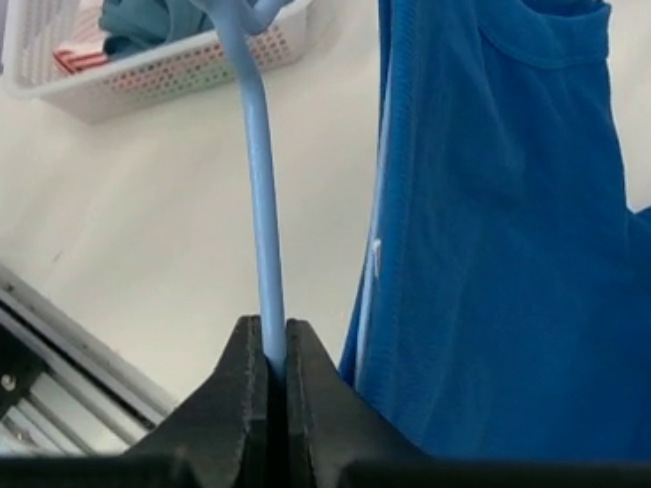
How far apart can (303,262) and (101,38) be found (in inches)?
12.82

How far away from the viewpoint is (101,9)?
68.6cm

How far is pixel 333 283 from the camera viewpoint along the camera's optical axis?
0.629m

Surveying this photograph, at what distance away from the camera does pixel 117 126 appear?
782mm

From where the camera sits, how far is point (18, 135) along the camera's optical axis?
0.816m

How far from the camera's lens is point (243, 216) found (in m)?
0.684

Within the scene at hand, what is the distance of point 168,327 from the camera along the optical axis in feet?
2.126

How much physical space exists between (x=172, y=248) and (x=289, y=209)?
12.4cm

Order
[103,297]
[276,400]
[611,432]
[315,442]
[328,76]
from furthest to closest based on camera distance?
[328,76] → [103,297] → [611,432] → [276,400] → [315,442]

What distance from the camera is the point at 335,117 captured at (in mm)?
716

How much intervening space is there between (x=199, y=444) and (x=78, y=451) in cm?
59.4

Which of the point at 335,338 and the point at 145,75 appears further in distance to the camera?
the point at 145,75

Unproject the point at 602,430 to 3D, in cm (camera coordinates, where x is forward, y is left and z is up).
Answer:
(50.8, -19.8, -13.4)

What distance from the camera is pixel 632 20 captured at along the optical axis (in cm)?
68.6

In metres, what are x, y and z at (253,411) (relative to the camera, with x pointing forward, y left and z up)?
(0.090, 0.009, -0.022)

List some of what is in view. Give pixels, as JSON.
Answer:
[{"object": "thin light blue hanger", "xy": [259, 158]}]

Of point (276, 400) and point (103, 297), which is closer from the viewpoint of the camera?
point (276, 400)

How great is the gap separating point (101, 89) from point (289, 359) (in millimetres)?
674
